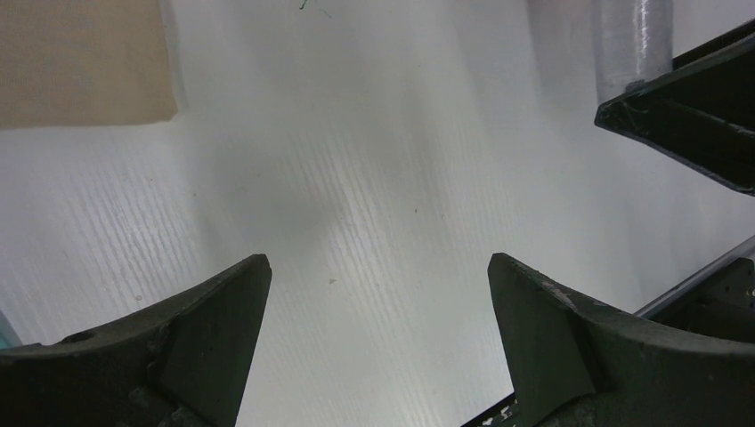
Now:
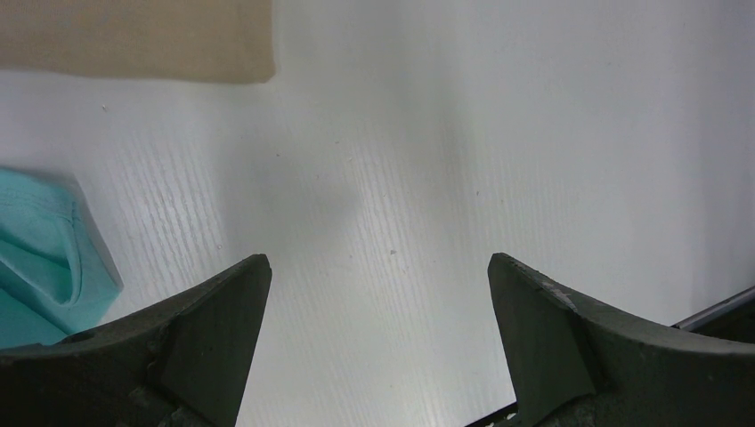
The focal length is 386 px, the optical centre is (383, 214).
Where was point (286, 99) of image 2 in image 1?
[197, 134]
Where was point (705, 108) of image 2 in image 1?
hidden
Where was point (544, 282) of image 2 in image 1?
on the gripper
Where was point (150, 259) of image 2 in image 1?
[58, 320]
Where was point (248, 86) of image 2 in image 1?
[153, 125]
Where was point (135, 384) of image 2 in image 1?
on the gripper
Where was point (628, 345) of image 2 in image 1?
on the gripper
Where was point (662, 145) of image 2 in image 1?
[599, 144]
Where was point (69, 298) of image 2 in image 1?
out of view
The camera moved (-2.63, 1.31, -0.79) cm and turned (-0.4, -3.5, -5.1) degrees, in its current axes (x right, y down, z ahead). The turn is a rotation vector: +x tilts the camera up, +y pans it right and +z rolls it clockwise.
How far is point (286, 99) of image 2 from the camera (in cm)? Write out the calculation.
In image 1: (197, 134)
Lens distortion: small
With the camera's turn undone = (197, 134) rotated by (0.4, 3.5, 5.1) degrees = (233, 119)
Parallax in x = 233 - 286 = -53 px
Pixels from centre = 233 - 383 = -150 px
Depth = (focal length * move right - pixels from centre * move ahead) / parallax = (386 * (-2.63) - (-150) * (-0.79)) / (-53) = (-1015.18 - 118.5) / (-53) = -1133.68 / (-53) = 21.4 cm
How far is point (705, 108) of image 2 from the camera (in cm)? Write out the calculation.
In image 1: hidden, so can't triangulate
Depth by eye ≈ 31.3 cm
